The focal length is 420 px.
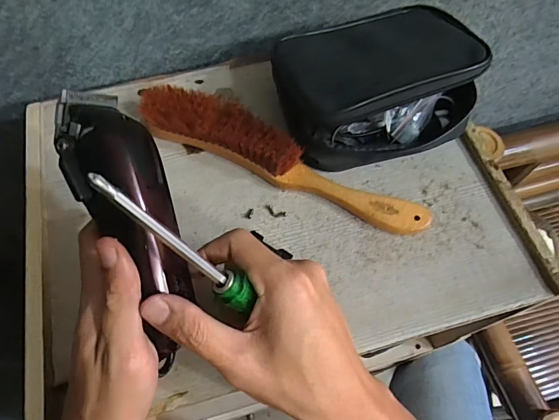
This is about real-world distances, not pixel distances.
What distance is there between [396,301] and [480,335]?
1.907 ft

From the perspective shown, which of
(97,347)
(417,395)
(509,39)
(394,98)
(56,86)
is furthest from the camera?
(417,395)

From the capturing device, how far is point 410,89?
0.311 m

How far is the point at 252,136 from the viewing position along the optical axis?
0.345 metres

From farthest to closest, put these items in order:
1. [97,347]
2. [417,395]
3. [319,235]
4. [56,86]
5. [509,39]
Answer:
[417,395] → [509,39] → [56,86] → [319,235] → [97,347]

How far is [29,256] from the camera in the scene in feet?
1.082

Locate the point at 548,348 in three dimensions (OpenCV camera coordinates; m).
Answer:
(0.571, 0.292, 0.904)

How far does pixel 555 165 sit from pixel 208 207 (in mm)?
798

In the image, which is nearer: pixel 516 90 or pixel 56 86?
pixel 56 86

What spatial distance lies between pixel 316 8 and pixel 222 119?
0.190 metres

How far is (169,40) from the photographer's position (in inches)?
16.78

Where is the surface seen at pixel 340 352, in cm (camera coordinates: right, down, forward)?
(3.7, 8.6, 25.6)

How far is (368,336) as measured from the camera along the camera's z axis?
0.313 metres

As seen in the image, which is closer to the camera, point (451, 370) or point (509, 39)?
point (509, 39)

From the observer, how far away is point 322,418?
0.247m

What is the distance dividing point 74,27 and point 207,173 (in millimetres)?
187

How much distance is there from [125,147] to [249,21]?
254mm

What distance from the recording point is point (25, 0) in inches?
13.74

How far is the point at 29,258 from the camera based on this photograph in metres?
0.328

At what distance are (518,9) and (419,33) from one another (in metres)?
0.285

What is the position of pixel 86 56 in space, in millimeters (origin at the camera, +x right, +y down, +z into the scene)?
(-194, -155, 413)

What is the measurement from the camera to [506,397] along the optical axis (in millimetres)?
761

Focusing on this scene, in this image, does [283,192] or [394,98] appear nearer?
[394,98]
